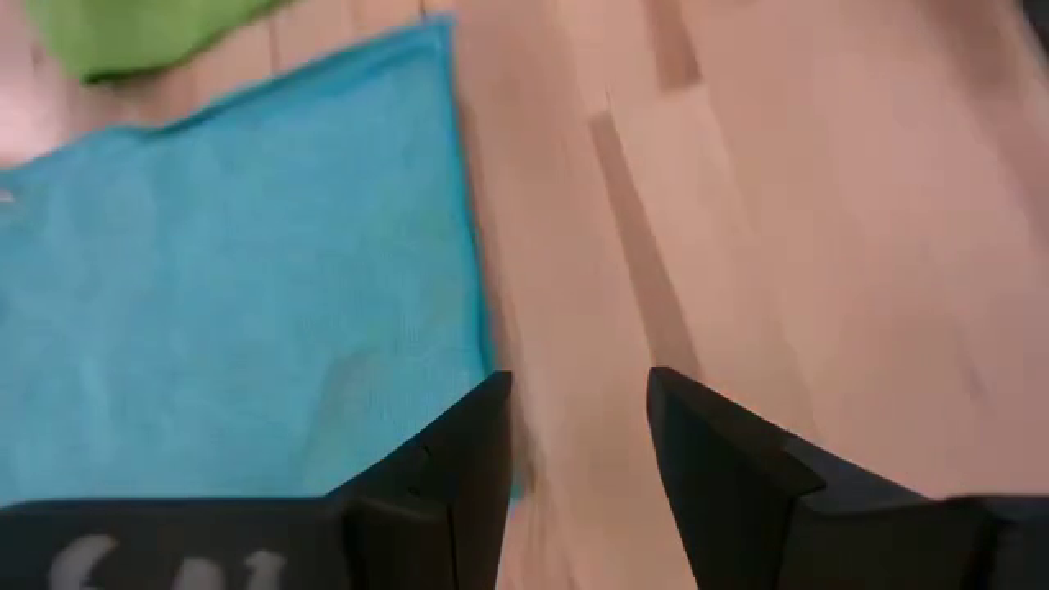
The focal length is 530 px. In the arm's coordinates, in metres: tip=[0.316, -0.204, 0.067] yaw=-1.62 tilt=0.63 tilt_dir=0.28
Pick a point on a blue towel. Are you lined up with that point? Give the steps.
Blue towel: at (246, 330)
Going straight down, the gripper lands at: (609, 406)
Gap right in the image ~ -0.145 m
Gap up in the image ~ 0.031 m
Image right, in the arm's axes = (cos(yaw), sin(yaw)) = (cos(-1.62), sin(-1.62)) = (-0.049, -0.999)
Image up, in the arm's axes = (-sin(yaw), cos(yaw)) = (0.999, -0.049)
Move = gap right * image right + gap up * image up = -0.145 * (-0.049, -0.999) + 0.031 * (0.999, -0.049) = (0.038, 0.143) m
Target = tip + move = (0.316, -0.204) + (0.038, 0.143) = (0.354, -0.061) m
Distance to move = sqrt(0.038**2 + 0.143**2) = 0.148 m
Lined up (within 0.02 m)? 0.148 >= 0.02, so no
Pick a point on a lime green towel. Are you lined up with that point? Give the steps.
Lime green towel: at (110, 38)
Going straight down, the gripper lands at: (609, 406)
Gap right in the image ~ -0.239 m
Gap up in the image ~ 0.180 m
Image right, in the arm's axes = (cos(yaw), sin(yaw)) = (cos(-1.62), sin(-1.62)) = (-0.049, -0.999)
Image up, in the arm's axes = (-sin(yaw), cos(yaw)) = (0.999, -0.049)
Move = gap right * image right + gap up * image up = -0.239 * (-0.049, -0.999) + 0.180 * (0.999, -0.049) = (0.192, 0.230) m
Target = tip + move = (0.316, -0.204) + (0.192, 0.230) = (0.508, 0.026) m
Distance to move = sqrt(0.192**2 + 0.230**2) = 0.300 m
Lined up (within 0.02 m)? 0.300 >= 0.02, so no
